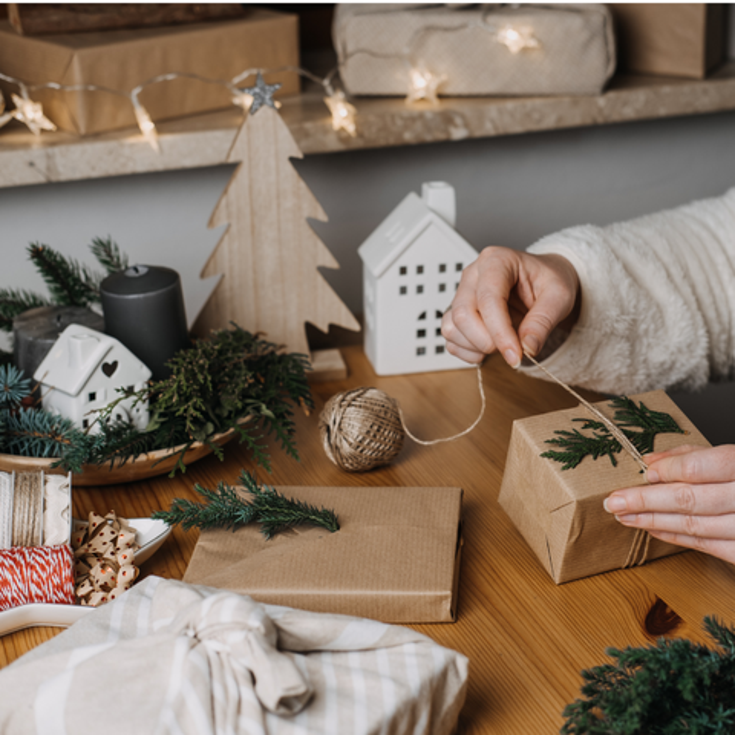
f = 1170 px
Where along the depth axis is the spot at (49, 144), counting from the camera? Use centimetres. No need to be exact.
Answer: 129 centimetres
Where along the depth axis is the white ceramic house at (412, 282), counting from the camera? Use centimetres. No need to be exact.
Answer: 126 centimetres
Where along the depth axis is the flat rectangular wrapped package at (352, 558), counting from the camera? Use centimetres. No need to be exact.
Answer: 90 centimetres
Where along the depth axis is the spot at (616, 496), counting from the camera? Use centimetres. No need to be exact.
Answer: 88 centimetres
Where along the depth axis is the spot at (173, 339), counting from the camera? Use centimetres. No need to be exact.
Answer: 111 centimetres
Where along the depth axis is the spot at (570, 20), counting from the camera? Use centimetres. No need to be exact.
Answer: 140 centimetres
